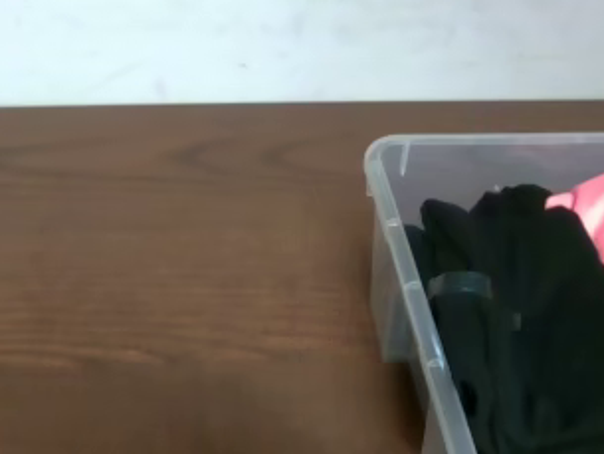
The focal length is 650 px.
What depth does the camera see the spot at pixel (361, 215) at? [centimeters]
Approximately 58.5 cm
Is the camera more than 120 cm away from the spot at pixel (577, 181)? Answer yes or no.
No
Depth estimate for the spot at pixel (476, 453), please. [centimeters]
Approximately 28.4 cm
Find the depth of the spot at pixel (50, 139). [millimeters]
Approximately 651 mm
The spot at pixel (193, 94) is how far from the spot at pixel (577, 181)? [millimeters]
Approximately 401 mm
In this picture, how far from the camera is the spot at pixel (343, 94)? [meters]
Approximately 0.713 m
